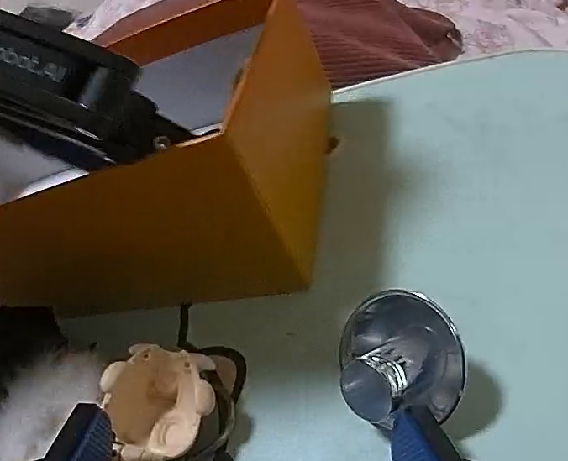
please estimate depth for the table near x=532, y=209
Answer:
15.2 cm
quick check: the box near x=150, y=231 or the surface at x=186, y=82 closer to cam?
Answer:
The box near x=150, y=231
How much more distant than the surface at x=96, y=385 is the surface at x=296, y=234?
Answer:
2.6 cm
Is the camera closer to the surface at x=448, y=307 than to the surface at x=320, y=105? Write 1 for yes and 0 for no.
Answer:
1
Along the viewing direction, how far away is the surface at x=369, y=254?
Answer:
16.8 cm
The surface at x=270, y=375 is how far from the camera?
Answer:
14.9 cm
